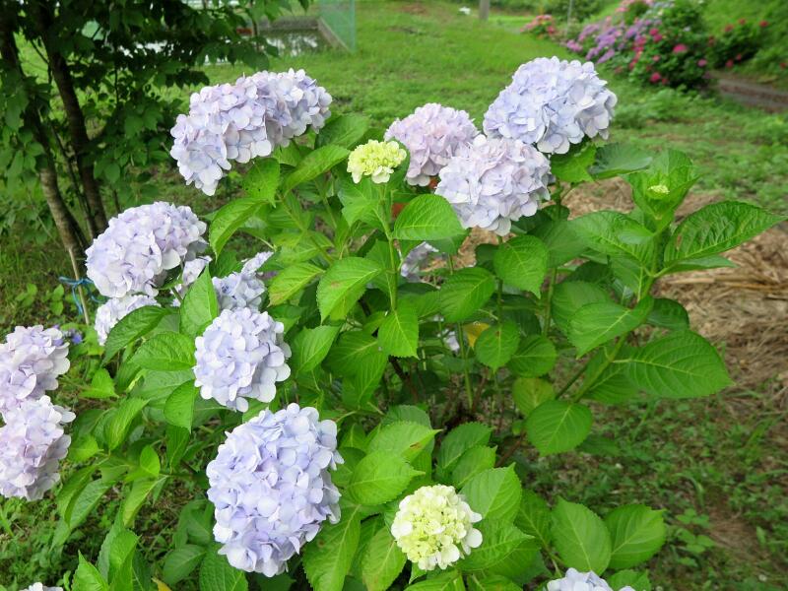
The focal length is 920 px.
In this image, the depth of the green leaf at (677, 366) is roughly 44.4 inches.
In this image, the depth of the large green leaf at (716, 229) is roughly 40.4 inches.
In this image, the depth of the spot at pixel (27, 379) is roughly 46.9 inches.
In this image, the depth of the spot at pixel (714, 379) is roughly 43.2 inches.
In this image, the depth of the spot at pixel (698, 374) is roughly 43.6 inches.
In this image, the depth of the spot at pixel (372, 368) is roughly 45.9 inches.
